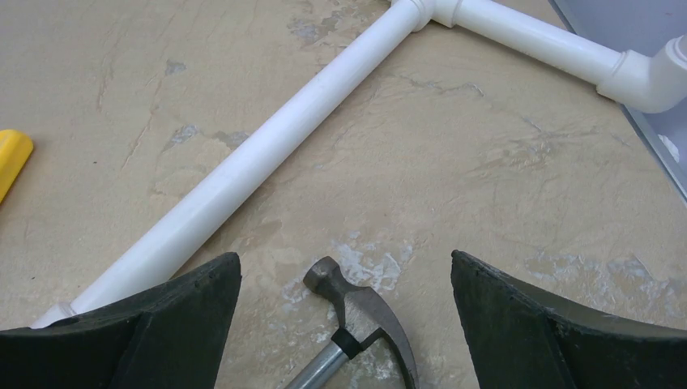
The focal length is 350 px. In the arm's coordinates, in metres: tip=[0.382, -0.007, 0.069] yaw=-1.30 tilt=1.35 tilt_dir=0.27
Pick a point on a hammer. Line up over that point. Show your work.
Hammer: at (368, 322)
Where the gripper would land: (346, 286)
Error right in the picture ~ 0.011 m
Error up in the picture ~ -0.018 m
Picture right, in the arm's axes = (cos(yaw), sin(yaw)) = (cos(-1.30), sin(-1.30)) = (0.267, -0.964)
Picture up, in the arm's axes = (-sin(yaw), cos(yaw)) = (0.964, 0.267)
Move = error right * picture right + error up * picture up = 0.011 * (0.267, -0.964) + (-0.018) * (0.964, 0.267) = (-0.014, -0.015) m
New position = tip + move = (0.382, -0.007) + (-0.014, -0.015) = (0.368, -0.022) m
Distance to move = sqrt((-0.014)**2 + (-0.015)**2) = 0.021 m
Lined up before the move (within 0.02 m)? 0.021 >= 0.02, so no
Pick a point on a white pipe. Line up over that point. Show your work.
White pipe: at (149, 263)
Where the gripper would land: (346, 286)
Error right in the picture ~ -0.097 m
Error up in the picture ~ 0.008 m
Picture right, in the arm's axes = (cos(yaw), sin(yaw)) = (cos(-1.30), sin(-1.30)) = (0.267, -0.964)
Picture up, in the arm's axes = (-sin(yaw), cos(yaw)) = (0.964, 0.267)
Move = error right * picture right + error up * picture up = -0.097 * (0.267, -0.964) + 0.008 * (0.964, 0.267) = (-0.018, 0.096) m
New position = tip + move = (0.382, -0.007) + (-0.018, 0.096) = (0.364, 0.089) m
Distance to move = sqrt((-0.018)**2 + 0.096**2) = 0.098 m
Lined up before the move (within 0.02 m)? 0.098 >= 0.02, so no
